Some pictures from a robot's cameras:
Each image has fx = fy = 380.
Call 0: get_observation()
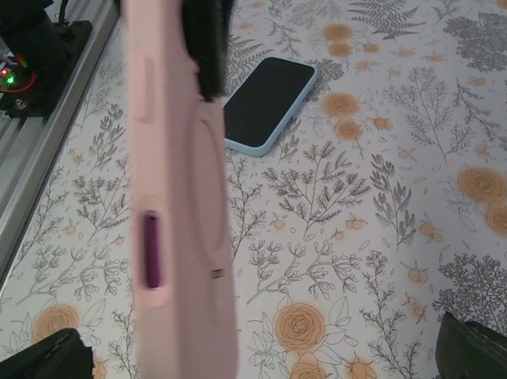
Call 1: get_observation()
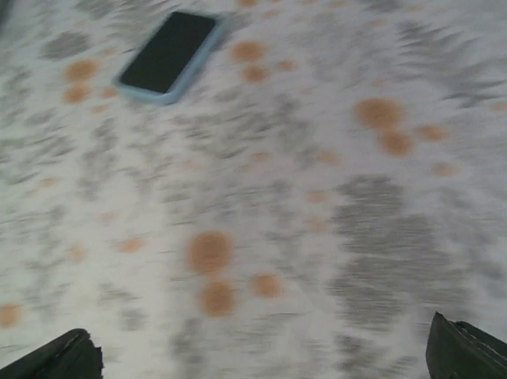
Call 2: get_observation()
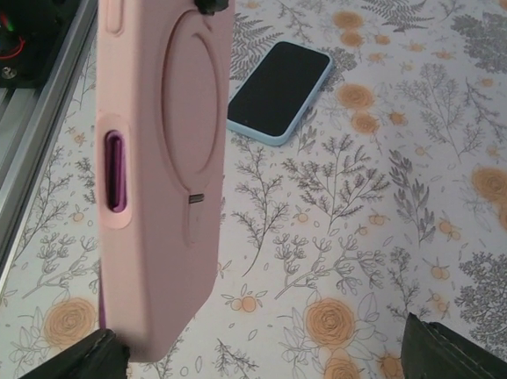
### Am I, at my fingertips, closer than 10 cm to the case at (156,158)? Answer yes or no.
Yes

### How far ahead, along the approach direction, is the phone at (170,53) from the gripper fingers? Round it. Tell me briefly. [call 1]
Estimated 39 cm.

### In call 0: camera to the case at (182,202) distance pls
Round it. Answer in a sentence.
The camera is 10 cm from the case at (182,202).

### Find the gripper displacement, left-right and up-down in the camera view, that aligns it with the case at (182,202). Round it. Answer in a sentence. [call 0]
You'd go 2 cm to the left and 3 cm up.

